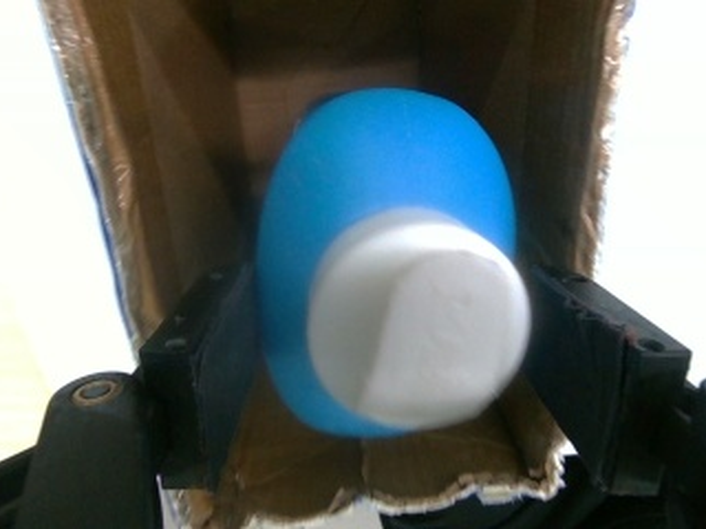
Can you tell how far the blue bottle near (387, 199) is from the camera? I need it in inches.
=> The blue bottle near (387, 199) sits about 3.1 inches away.
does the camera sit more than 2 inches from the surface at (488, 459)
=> yes
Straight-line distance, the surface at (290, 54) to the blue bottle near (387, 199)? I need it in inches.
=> Somewhere around 7.2 inches.
